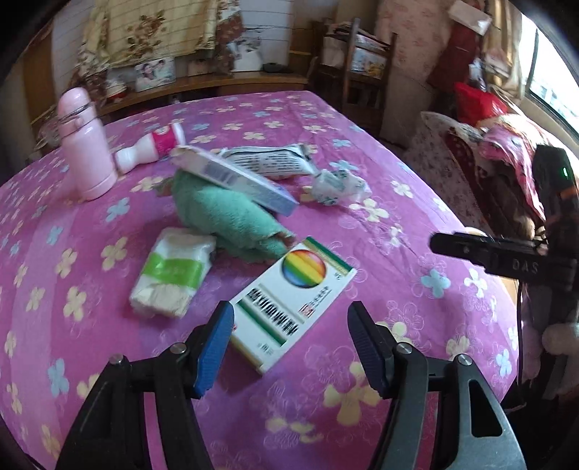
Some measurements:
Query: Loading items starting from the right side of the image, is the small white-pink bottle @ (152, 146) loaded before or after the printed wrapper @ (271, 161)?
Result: after
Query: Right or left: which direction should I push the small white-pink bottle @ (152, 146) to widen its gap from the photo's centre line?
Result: left
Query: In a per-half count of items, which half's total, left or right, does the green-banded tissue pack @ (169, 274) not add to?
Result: right
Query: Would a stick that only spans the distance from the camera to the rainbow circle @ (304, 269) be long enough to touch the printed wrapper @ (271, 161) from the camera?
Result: no
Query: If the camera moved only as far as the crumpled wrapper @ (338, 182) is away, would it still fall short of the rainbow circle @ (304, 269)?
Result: no
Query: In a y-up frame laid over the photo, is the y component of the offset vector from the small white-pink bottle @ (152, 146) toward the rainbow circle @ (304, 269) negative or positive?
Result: negative
